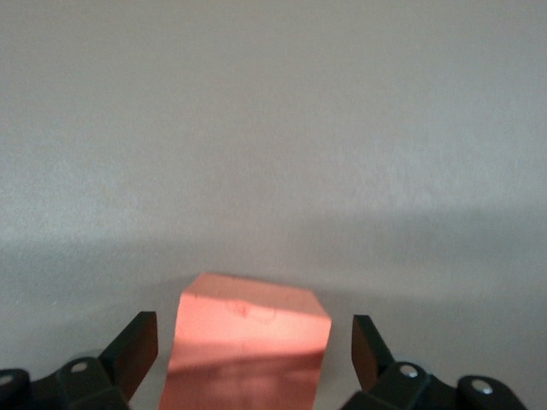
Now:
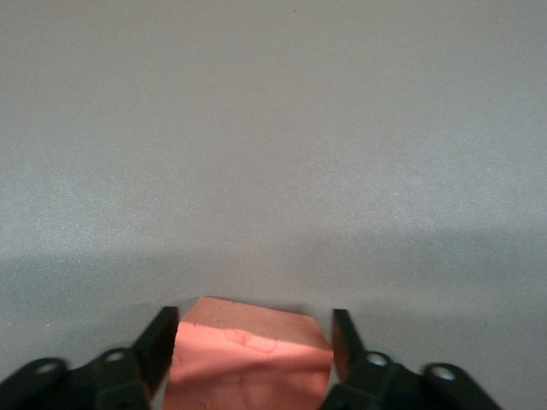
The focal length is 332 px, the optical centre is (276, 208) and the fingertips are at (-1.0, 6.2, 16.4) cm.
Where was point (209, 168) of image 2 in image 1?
[207, 147]
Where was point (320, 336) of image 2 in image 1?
[319, 307]
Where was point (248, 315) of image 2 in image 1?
[248, 288]
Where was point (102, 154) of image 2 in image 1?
[100, 134]
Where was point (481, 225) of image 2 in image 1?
[478, 198]
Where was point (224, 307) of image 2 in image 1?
[225, 281]
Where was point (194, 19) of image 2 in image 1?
out of view
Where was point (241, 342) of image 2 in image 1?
[241, 312]
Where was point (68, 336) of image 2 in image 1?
[75, 314]
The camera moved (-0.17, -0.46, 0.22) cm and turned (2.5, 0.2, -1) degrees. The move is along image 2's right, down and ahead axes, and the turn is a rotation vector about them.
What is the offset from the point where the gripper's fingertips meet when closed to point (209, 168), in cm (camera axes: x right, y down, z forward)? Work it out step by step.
Match in image 1: (207, 147)
Lens distortion: small
Corrected for the turn = (207, 147) rotated by (-2.5, -0.2, 1) degrees = (207, 161)
Disparity in y = 161 − 168 = -7 px, too small to triangulate
Estimated depth ≈ 18.5 cm
Right of the camera = (x − centre x) × depth ÷ focal length = (209 − 276) × 18.5 ÷ 332 = -3.7 cm
Down from the camera = (y − centre y) × depth ÷ focal length = (168 − 208) × 18.5 ÷ 332 = -2.2 cm
From the fingertips = (right, down, depth) − fingertips = (-3.7, -2.2, 18.5) − (-1.0, 6.2, 16.4) = (-2.7, -8.4, 2.1) cm
If I closed now, would that point be between the fingertips? no
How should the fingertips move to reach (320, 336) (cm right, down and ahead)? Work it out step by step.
Match in image 1: (319, 307)
Lens distortion: small
Corrected for the turn = (319, 307) rotated by (-2.5, -0.2, 1) degrees = (317, 324)
Disparity in y = 324 − 336 = -12 px
Pixels from centre = 324 − 208 = 116 px
Depth = (focal length × move down − pixels from centre × move ahead) ÷ disparity = (332 × (-0.46) − 116 × 0.22) ÷ (-12) = (-152.72 − 25.52) ÷ (-12) = -178.24 ÷ (-12) = 14.9 cm
Right of the camera = (x − centre x) × depth ÷ focal length = (320 − 276) × 14.9 ÷ 332 = 2.0 cm
Down from the camera = (y − centre y) × depth ÷ focal length = (336 − 208) × 14.9 ÷ 332 = 5.7 cm
From the fingertips = (right, down, depth) − fingertips = (2.0, 5.7, 14.9) − (-1.0, 6.2, 16.4) = (3.0, -0.5, -1.5) cm
If I closed now, would that point be between the fingertips? maybe
